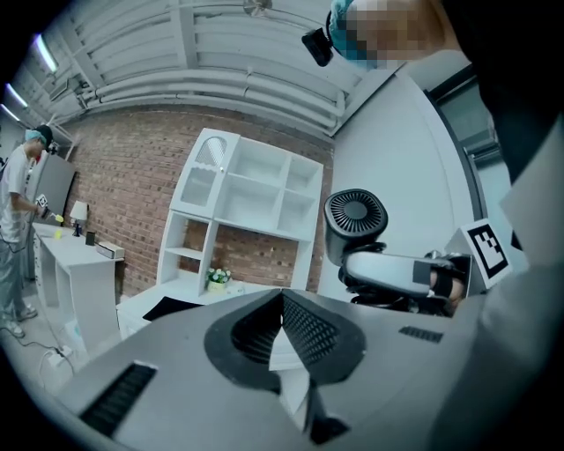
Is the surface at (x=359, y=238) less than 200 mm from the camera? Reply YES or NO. YES
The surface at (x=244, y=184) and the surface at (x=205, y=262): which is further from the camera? surface at (x=244, y=184)
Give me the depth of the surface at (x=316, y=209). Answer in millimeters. 1006
